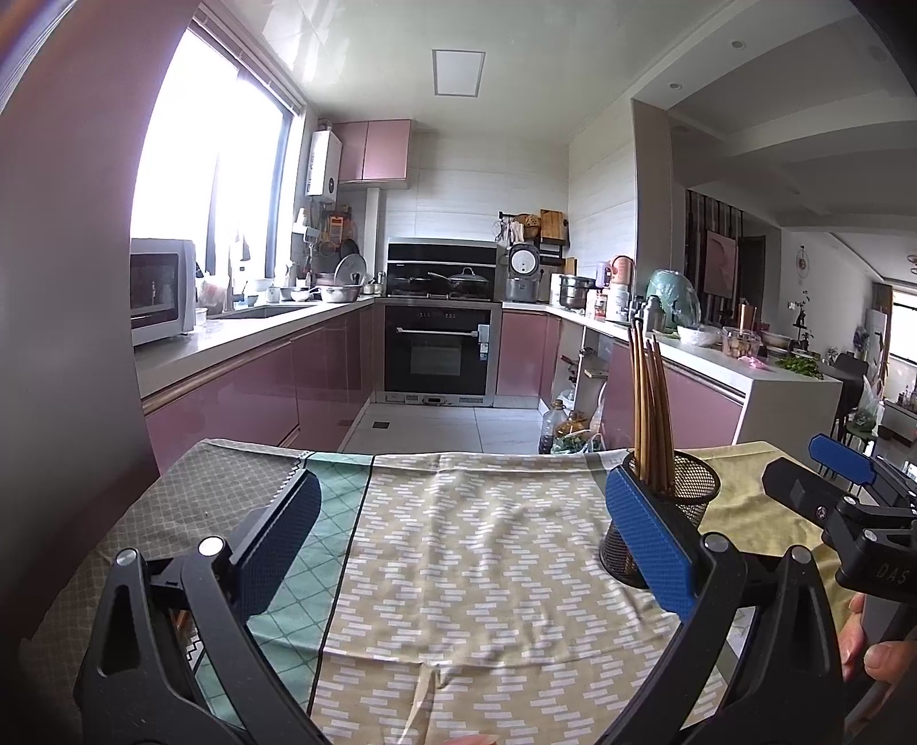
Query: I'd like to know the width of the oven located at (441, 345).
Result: Approximately 810 millimetres
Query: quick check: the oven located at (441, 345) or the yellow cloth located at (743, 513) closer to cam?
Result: The yellow cloth
